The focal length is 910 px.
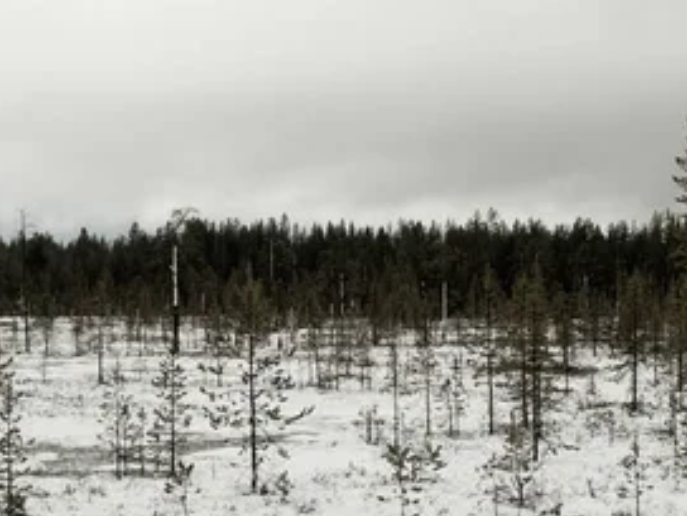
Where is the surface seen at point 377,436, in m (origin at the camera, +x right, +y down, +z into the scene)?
(1.42, 7.59, 39.36)

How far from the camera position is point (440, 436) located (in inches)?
1571

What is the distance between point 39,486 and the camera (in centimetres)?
2883

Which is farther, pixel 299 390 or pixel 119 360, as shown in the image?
pixel 119 360

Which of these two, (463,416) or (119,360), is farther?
(119,360)

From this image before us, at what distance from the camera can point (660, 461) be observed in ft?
106

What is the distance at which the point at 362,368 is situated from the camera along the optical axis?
68.5m

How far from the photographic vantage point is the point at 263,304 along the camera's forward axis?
33.3 metres

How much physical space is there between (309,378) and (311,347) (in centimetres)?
495

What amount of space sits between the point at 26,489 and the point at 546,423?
24047 mm

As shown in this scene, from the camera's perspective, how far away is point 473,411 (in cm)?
4814

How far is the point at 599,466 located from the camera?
3181 cm

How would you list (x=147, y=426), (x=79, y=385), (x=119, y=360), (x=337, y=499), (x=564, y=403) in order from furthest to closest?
(x=119, y=360)
(x=79, y=385)
(x=564, y=403)
(x=147, y=426)
(x=337, y=499)

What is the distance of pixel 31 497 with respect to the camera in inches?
1057

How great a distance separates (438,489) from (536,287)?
49.0 feet

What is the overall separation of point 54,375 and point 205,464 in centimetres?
3525

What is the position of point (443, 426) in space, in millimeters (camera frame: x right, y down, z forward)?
(4594, 7794, 42991)

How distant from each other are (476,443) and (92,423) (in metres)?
19.1

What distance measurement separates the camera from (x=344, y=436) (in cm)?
4067

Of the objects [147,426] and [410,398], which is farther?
[410,398]

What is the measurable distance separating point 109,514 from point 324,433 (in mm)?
18022

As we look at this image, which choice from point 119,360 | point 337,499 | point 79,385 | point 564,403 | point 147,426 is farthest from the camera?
point 119,360

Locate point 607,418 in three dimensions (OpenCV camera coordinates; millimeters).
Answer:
(12314, 7487, 43613)
